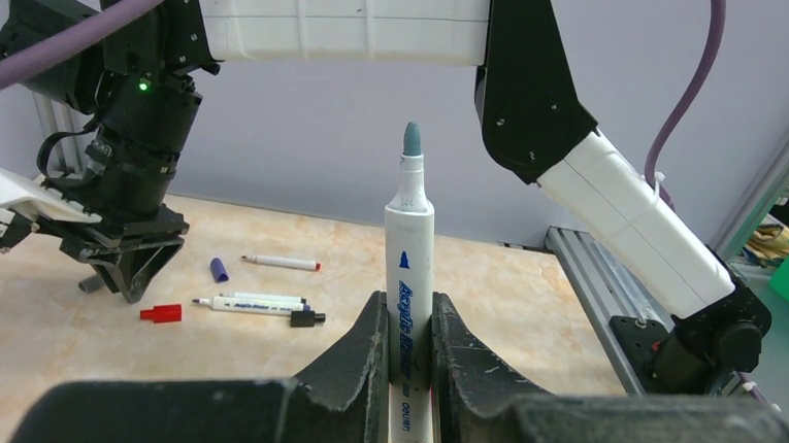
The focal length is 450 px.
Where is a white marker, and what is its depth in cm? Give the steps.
Location: (408, 210)
Opposite edges: (387, 292), (432, 292)
Size in pixels = 432 − 387 = 45 px
Actual size ≈ 1.2 cm
Distance = focal length × actual size / size in pixels = 450 × 1.2 / 45 = 12.0 cm
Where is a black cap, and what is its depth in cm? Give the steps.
Location: (302, 318)
Opposite edges: (290, 318), (325, 318)
Size in pixels = 325 − 290 = 35 px
Actual size ≈ 3.4 cm
Distance = focal length × actual size / size in pixels = 450 × 3.4 / 35 = 43.7 cm
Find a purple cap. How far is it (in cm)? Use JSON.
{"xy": [217, 268], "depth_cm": 47.5}
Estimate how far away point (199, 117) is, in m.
0.619
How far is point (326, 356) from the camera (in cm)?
9.3
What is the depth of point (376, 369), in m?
0.085
